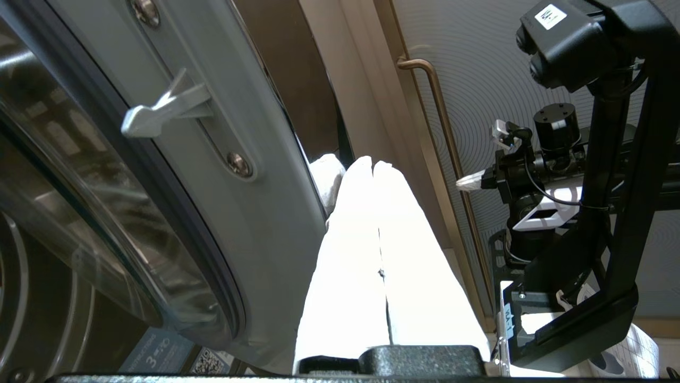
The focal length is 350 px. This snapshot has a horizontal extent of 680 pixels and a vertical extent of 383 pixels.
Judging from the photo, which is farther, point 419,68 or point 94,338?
point 419,68

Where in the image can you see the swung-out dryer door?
[222,223]

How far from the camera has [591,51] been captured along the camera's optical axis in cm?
16.1

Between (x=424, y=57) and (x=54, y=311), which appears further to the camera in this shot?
(x=424, y=57)

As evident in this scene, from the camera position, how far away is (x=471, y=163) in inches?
37.84

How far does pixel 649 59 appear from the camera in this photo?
0.161 m

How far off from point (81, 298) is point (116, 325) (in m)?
0.063

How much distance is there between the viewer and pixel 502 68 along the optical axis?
2.592 ft

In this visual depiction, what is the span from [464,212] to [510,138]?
25.04 inches

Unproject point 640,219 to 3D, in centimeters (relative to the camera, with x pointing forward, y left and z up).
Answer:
(20.7, -18.0, -1.5)

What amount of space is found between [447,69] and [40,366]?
916 mm

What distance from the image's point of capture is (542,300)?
0.341 metres

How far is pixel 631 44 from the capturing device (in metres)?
0.158

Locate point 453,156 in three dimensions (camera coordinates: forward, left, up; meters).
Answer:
(0.918, -0.299, 0.100)

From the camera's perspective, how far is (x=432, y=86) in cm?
82.0

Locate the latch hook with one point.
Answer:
[159, 109]

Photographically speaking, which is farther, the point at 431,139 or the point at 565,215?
the point at 431,139

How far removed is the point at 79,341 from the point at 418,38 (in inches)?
33.79

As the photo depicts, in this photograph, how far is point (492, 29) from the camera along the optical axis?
751 mm
